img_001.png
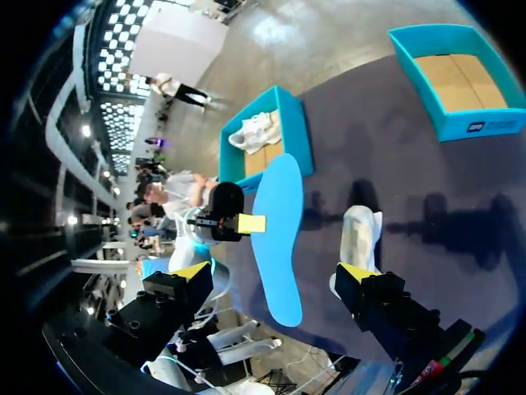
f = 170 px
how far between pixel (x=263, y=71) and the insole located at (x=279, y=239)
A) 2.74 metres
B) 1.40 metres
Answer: A
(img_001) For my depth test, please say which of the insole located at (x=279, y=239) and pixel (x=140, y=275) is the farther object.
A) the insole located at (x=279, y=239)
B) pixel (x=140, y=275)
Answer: B
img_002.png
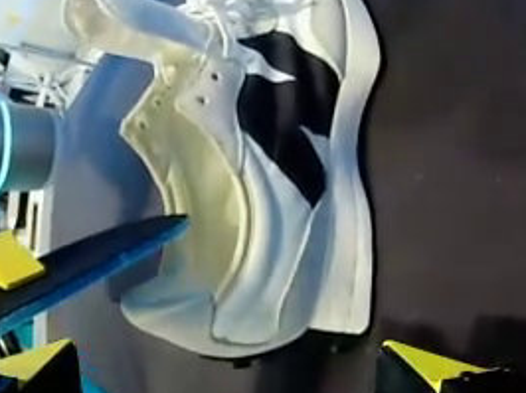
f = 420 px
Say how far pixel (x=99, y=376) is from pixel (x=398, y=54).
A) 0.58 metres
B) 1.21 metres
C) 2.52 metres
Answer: A
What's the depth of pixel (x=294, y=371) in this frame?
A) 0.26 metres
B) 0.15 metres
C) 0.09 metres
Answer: A
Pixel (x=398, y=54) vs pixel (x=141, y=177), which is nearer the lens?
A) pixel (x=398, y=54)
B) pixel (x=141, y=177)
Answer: A
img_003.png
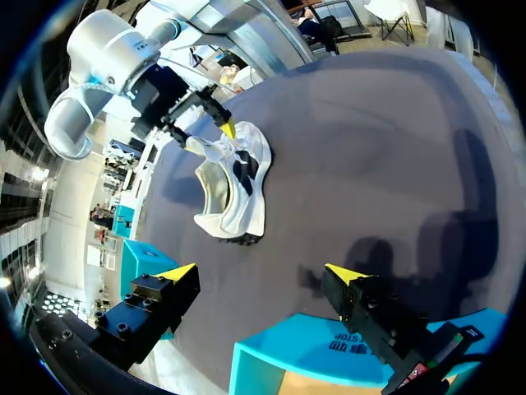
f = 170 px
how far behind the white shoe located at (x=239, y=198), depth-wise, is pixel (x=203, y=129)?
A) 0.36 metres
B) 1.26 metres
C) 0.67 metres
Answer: A
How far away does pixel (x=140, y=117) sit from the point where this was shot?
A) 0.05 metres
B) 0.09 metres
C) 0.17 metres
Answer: C
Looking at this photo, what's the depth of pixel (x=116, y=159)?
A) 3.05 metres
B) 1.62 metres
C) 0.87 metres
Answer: A
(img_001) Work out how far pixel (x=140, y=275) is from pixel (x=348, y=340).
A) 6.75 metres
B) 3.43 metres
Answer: B
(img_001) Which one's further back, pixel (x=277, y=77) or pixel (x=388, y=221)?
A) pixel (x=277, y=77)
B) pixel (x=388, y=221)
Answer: A
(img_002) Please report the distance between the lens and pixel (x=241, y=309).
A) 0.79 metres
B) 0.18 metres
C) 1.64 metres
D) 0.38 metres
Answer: B
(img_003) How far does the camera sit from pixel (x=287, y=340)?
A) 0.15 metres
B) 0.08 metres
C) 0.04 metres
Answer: A
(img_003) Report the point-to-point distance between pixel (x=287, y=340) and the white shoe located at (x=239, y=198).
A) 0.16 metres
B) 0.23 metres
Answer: B
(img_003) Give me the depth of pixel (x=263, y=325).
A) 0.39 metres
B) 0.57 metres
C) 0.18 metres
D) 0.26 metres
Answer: D
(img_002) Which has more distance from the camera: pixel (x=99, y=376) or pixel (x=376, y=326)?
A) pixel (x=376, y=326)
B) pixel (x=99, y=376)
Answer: B
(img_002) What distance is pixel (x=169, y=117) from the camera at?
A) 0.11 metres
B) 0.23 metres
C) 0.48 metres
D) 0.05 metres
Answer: B
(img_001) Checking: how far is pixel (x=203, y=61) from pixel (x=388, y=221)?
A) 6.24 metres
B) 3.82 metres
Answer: A
